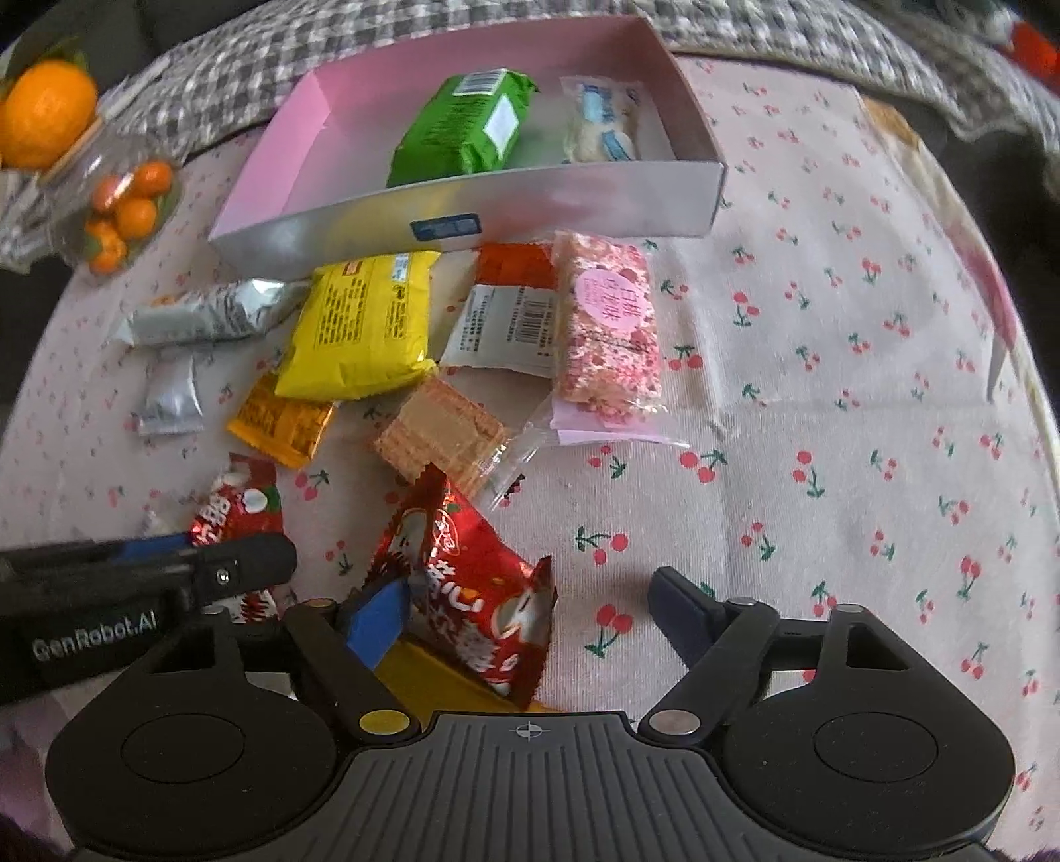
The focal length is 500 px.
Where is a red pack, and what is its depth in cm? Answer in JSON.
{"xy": [487, 603], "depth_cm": 12.3}
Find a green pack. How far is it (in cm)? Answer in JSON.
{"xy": [469, 124], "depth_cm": 19.8}
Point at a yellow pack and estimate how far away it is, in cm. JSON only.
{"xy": [358, 342], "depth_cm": 17.3}
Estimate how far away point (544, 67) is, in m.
0.278
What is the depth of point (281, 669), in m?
0.076
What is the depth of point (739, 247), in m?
0.207
